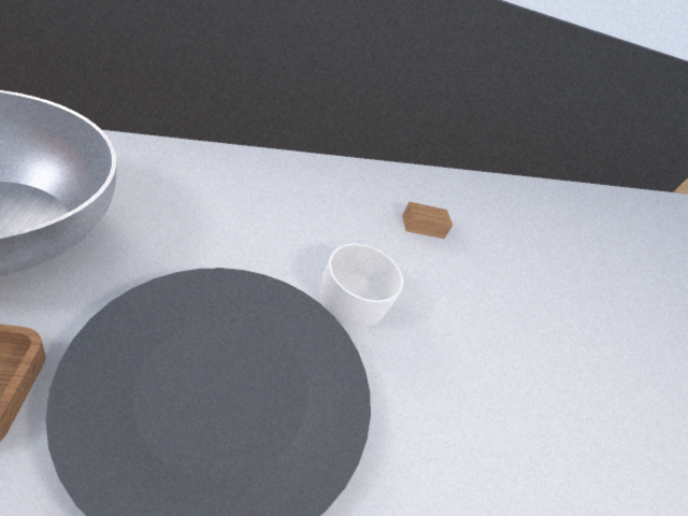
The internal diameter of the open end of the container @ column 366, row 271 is 7.1 centimeters.
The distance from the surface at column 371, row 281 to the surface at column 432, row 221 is 13.7 centimeters.
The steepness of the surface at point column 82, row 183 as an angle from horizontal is 46°.
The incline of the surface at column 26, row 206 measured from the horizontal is 0°.
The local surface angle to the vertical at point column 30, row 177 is 54°.
